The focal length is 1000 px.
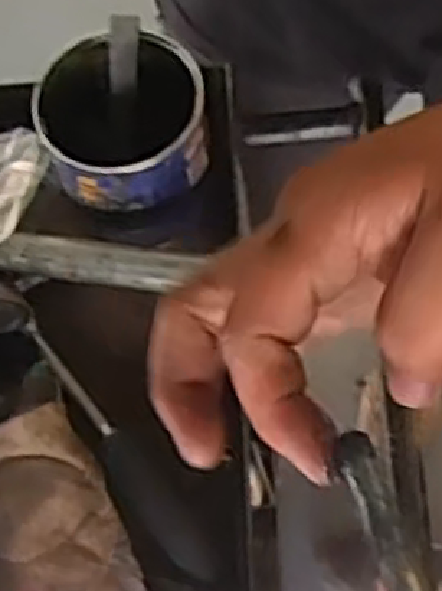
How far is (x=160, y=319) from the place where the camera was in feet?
1.00

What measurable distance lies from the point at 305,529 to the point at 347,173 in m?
1.08

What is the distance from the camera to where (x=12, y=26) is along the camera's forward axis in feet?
6.36

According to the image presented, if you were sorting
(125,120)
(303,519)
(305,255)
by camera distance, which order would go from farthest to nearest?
1. (303,519)
2. (125,120)
3. (305,255)

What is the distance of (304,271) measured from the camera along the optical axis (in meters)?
0.26

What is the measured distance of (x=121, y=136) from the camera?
2.146ft

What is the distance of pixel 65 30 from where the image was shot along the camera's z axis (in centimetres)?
194.3

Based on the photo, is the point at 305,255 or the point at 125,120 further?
the point at 125,120

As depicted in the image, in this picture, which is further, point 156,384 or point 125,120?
point 125,120

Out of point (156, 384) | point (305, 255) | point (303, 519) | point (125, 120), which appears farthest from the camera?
point (303, 519)

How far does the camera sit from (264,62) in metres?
0.74

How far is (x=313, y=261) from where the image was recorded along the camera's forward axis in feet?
0.86

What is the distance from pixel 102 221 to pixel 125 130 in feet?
0.21

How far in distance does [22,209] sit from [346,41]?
25.5 cm

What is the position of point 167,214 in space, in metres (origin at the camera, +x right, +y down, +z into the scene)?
(-0.034, -0.050, 0.635)

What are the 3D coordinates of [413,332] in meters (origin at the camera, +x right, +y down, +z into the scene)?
(0.047, 0.009, 0.247)

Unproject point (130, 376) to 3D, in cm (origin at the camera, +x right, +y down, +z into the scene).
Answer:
(-5.9, 5.3, 64.3)

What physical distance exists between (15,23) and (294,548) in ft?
3.83

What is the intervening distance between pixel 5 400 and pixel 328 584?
0.82m

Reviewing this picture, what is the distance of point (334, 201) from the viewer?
26.0 centimetres

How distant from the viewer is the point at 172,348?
0.30m
